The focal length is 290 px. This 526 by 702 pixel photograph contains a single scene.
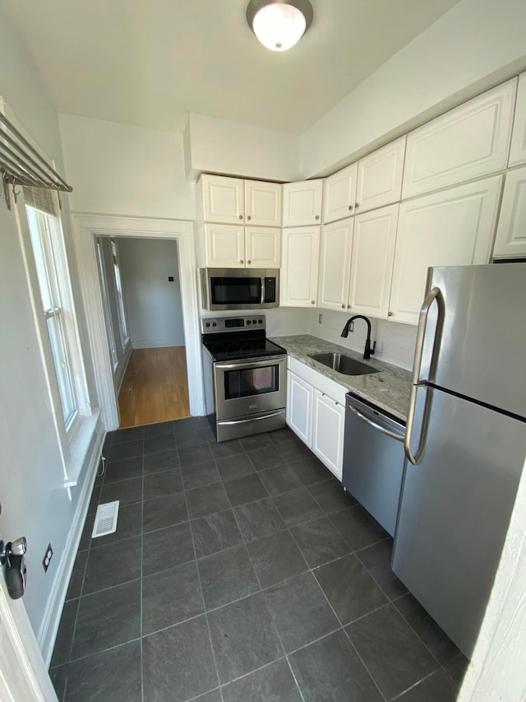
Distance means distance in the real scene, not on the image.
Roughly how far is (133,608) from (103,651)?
18cm

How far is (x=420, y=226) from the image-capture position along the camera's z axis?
1730 millimetres

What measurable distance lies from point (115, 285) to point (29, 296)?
3.96m

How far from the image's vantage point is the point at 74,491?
188cm

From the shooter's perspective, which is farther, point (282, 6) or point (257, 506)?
point (257, 506)

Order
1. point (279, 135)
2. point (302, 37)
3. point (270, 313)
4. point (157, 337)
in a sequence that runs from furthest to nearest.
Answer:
point (157, 337) → point (270, 313) → point (279, 135) → point (302, 37)

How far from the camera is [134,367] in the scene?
17.0 feet

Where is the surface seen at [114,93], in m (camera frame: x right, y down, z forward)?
(-1.08, -1.88, 2.12)

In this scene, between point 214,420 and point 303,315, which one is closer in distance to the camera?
point 214,420

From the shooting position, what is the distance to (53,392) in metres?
1.65

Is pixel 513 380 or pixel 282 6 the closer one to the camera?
pixel 513 380

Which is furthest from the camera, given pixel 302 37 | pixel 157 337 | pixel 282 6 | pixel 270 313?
pixel 157 337

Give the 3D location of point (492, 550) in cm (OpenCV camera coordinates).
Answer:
(87, 75, 109)

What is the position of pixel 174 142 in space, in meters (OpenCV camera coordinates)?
(-0.82, -1.94, 2.71)

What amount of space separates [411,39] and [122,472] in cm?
348

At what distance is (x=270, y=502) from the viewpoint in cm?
211

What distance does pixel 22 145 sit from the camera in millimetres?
1499

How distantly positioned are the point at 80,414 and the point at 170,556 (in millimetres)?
1418

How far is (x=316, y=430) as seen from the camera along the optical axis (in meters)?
2.46

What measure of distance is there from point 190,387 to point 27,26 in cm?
282

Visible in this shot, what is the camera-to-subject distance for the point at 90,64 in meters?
1.83

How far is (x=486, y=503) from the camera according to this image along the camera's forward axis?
111 centimetres

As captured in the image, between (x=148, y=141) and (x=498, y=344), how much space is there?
3.11m
